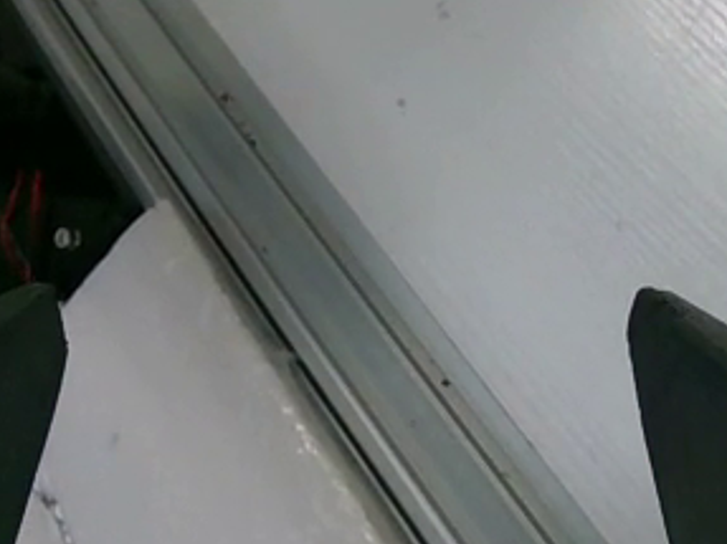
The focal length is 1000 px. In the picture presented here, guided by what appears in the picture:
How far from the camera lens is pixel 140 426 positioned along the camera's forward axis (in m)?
0.455

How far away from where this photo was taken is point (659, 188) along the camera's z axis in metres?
0.334

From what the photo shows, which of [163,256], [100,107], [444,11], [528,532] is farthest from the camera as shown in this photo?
[100,107]

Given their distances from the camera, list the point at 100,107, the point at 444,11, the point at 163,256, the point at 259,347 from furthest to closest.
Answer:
the point at 100,107, the point at 163,256, the point at 259,347, the point at 444,11

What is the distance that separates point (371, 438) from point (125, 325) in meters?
0.136

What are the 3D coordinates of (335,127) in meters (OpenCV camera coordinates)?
(-0.012, -0.061, 0.413)

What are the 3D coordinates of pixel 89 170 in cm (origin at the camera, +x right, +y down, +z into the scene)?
(-13.4, -5.0, 48.6)

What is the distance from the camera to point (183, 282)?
0.444 m

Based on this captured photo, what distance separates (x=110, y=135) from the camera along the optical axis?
0.480 metres

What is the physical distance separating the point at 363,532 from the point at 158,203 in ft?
0.578

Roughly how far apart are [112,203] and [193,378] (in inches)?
3.87

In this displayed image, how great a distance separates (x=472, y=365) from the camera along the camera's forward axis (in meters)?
0.370

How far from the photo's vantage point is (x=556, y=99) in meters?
0.357

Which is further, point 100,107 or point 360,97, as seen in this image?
point 100,107

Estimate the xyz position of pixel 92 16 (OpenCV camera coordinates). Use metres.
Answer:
(-0.143, -0.135, 0.516)

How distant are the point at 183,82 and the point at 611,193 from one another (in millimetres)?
226

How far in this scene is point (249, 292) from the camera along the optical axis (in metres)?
0.444

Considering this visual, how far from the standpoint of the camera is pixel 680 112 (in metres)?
0.331

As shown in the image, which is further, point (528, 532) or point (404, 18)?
point (404, 18)

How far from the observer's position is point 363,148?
40.4cm

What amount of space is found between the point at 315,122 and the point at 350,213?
0.144 feet

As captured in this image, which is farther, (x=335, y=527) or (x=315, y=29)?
(x=315, y=29)

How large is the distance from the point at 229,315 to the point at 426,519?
4.73 inches
